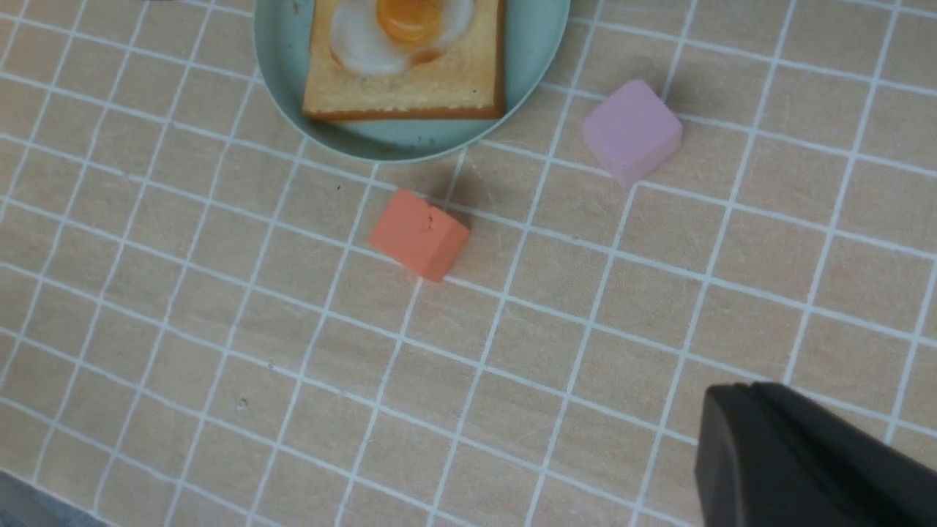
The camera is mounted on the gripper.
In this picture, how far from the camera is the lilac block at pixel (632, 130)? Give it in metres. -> 0.321 metres
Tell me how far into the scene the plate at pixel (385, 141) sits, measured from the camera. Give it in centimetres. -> 38.5 centimetres
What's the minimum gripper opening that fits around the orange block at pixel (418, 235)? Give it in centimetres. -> 4.6 centimetres
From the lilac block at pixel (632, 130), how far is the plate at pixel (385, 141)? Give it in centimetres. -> 14.4 centimetres
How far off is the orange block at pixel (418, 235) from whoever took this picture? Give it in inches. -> 13.3 inches
